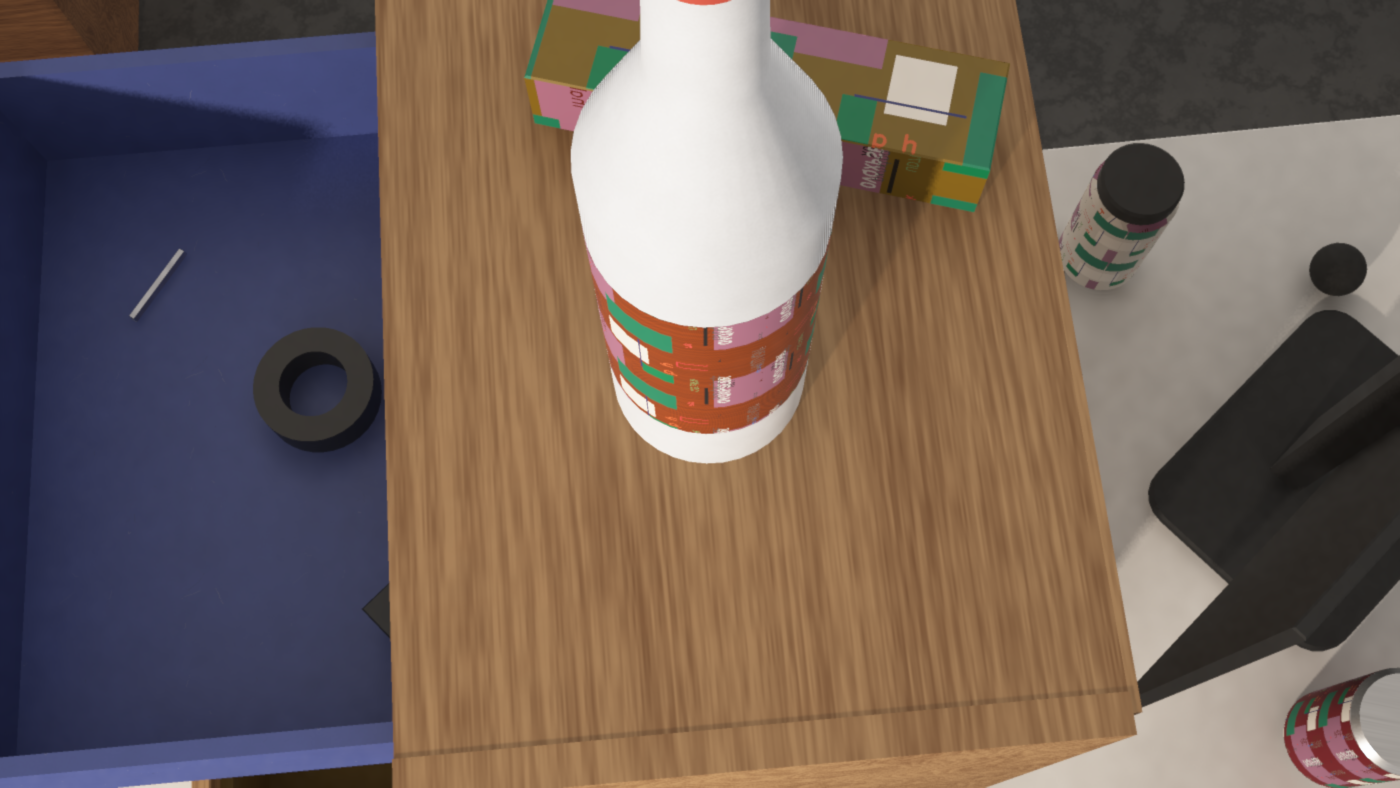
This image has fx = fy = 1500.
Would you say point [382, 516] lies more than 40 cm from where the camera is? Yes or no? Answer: yes
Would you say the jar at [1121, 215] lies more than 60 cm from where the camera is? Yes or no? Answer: yes
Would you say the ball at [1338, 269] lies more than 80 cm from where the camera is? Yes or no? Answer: yes
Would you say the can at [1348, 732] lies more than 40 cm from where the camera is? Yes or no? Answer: yes
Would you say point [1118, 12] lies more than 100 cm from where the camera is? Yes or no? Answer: yes
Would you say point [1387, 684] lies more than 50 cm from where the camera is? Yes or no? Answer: yes
